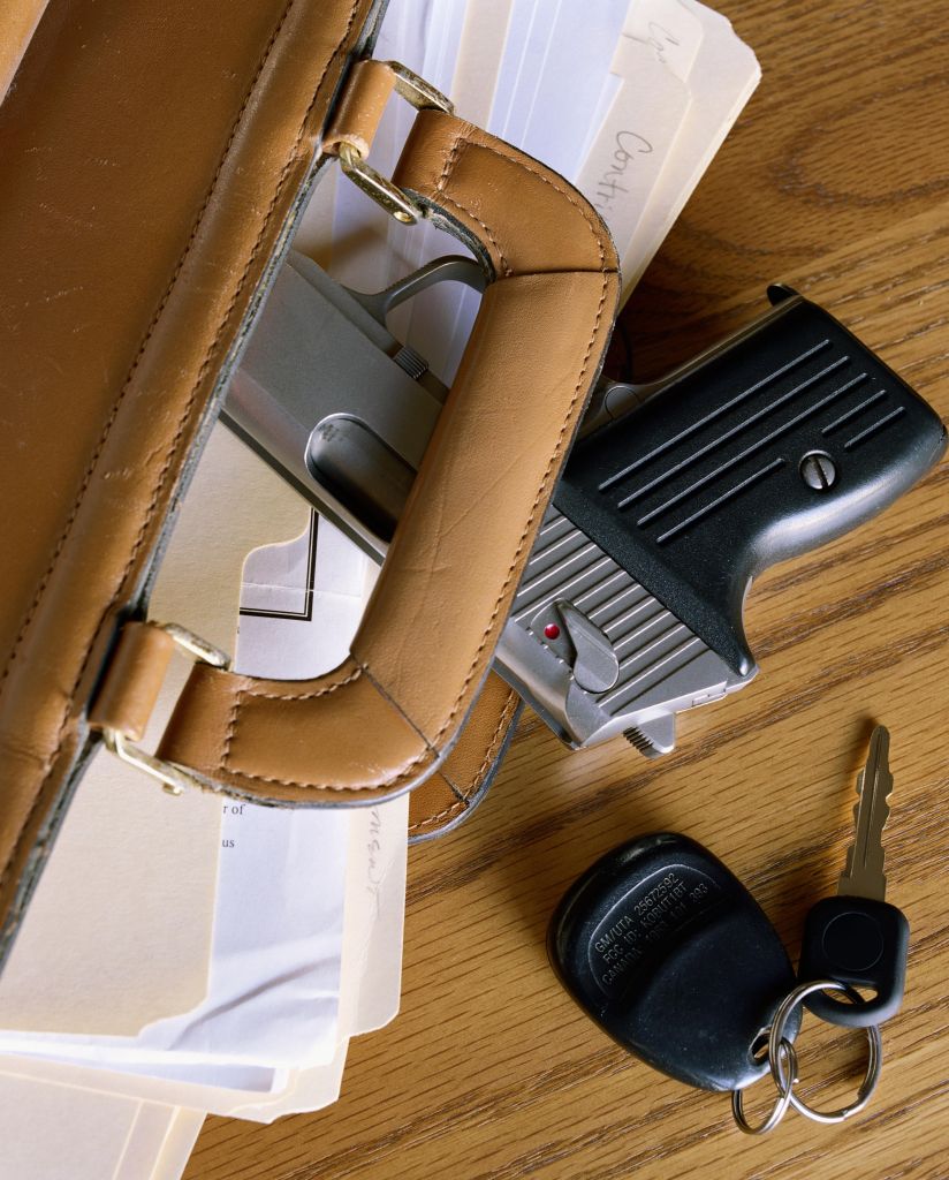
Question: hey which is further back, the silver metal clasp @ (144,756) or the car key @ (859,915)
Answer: The car key.

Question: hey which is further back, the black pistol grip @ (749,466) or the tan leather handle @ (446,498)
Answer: The black pistol grip.

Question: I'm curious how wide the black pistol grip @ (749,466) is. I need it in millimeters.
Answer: 54 millimeters.

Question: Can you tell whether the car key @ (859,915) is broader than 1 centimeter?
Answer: Yep.

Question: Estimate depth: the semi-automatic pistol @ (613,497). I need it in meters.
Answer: 0.391 meters.

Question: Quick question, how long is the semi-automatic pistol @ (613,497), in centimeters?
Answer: 16.5 centimeters.

